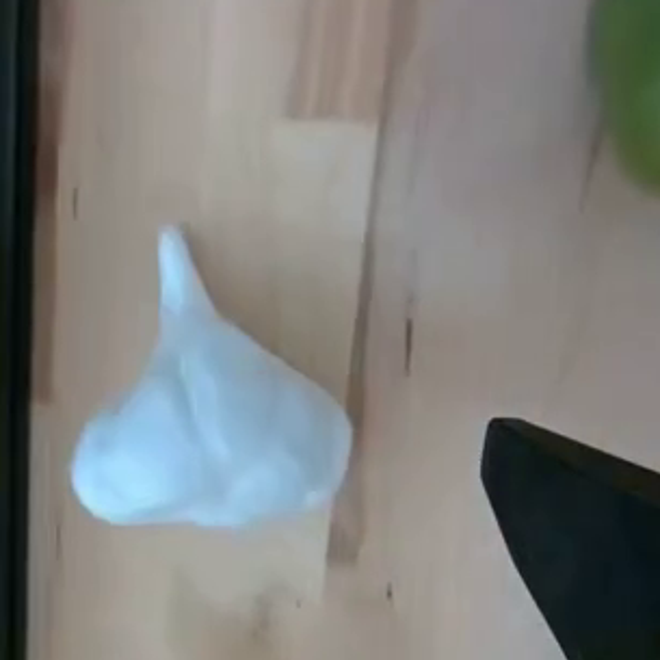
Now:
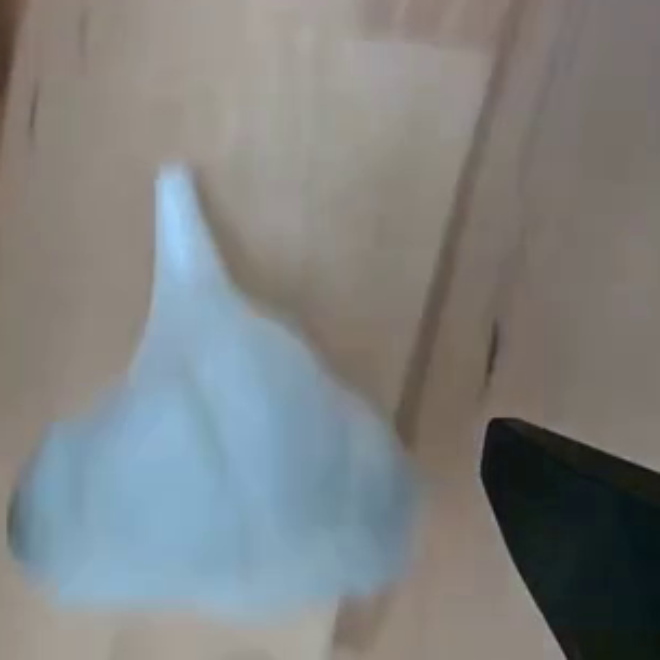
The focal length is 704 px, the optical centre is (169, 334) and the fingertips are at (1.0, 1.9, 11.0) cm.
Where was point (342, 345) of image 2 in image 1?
[301, 344]
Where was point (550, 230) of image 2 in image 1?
[434, 250]
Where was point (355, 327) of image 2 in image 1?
[308, 332]
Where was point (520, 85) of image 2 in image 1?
[397, 144]
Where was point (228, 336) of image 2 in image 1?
[201, 339]
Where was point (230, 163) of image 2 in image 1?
[208, 220]
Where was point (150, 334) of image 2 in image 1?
[159, 345]
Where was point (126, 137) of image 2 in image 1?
[136, 210]
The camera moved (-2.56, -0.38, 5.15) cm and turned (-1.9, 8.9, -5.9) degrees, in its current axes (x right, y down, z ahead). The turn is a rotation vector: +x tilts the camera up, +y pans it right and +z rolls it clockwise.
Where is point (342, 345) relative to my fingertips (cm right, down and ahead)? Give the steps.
In image 1: (301, 344)
Lens distortion: small
Without the rotation = (301, 344) rotated by (1.9, -8.9, 5.9) degrees = (190, 328)
Parallax in x = 190 - 342 = -152 px
Pixels from centre = 190 - 169 = 21 px
Depth = (focal length * move right - pixels from centre * move ahead) / parallax = (704 * (-2.56) - 21 * 5.15) / (-152) = (-1802.24 - 108.15) / (-152) = -1910.39 / (-152) = 12.6 cm
Right of the camera = (x - centre x) * depth / focal length = (342 - 169) * 12.6 / 704 = 3.1 cm
Down from the camera = (y - centre y) * depth / focal length = (345 - 334) * 12.6 / 704 = 0.2 cm
From the fingertips = (right, down, depth) - fingertips = (3.1, 0.2, 12.6) - (1.0, 1.9, 11.0) = (2.1, -1.7, 1.6) cm
Would closing now pinch that exact spot? no
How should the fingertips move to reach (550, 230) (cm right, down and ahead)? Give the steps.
In image 1: (434, 250)
Lens distortion: small
Without the rotation = (434, 250) rotated by (1.9, -8.9, 5.9) degrees = (324, 252)
Parallax in x = 324 - 550 = -226 px
Pixels from centre = 324 - 169 = 155 px
Depth = (focal length * move right - pixels from centre * move ahead) / parallax = (704 * (-2.56) - 155 * 5.15) / (-226) = (-1802.24 - 798.25) / (-226) = -2600.49 / (-226) = 11.5 cm
Right of the camera = (x - centre x) * depth / focal length = (550 - 169) * 11.5 / 704 = 6.2 cm
Down from the camera = (y - centre y) * depth / focal length = (230 - 334) * 11.5 / 704 = -1.7 cm
From the fingertips = (right, down, depth) - fingertips = (6.2, -1.7, 11.5) - (1.0, 1.9, 11.0) = (5.2, -3.6, 0.5) cm
Would closing now pinch that exact spot? no
